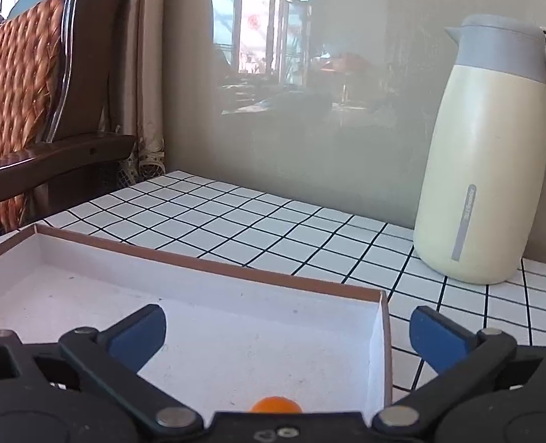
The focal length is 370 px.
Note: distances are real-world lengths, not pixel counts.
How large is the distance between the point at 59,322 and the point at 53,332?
13 mm

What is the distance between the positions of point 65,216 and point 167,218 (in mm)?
145

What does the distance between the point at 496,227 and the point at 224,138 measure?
1.509 feet

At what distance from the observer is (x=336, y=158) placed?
0.545 meters

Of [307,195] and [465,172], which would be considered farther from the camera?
[307,195]

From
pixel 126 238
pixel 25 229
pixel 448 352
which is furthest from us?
pixel 126 238

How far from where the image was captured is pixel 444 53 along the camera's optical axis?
41.9cm

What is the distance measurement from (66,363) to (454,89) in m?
0.380

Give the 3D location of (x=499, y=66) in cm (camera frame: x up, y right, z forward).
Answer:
(14.5, 20.9, 28.5)

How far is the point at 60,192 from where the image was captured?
1.815 ft

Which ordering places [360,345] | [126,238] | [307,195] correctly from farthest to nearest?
[307,195]
[126,238]
[360,345]

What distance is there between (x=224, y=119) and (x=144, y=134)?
0.162 m

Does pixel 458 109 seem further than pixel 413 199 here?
No

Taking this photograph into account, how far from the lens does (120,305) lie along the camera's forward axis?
0.297 meters

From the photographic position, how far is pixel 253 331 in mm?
279

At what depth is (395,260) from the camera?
0.401 m

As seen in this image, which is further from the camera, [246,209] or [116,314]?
[246,209]

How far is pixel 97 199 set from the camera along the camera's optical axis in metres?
0.516

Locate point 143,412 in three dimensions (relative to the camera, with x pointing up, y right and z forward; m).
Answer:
(-0.033, -0.022, 0.056)

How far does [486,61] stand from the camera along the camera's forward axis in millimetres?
293

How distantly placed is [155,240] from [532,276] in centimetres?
44.3

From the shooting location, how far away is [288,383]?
234mm

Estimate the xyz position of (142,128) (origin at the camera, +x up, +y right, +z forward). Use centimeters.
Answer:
(17.2, -24.4, 66.2)
